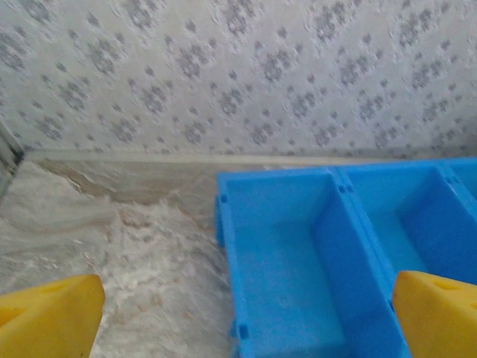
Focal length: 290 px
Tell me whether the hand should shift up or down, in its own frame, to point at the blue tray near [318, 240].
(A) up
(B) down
B

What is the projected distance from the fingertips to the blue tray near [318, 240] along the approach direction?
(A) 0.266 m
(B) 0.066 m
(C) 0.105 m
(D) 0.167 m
A

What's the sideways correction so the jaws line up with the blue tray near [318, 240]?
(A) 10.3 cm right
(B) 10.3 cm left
A

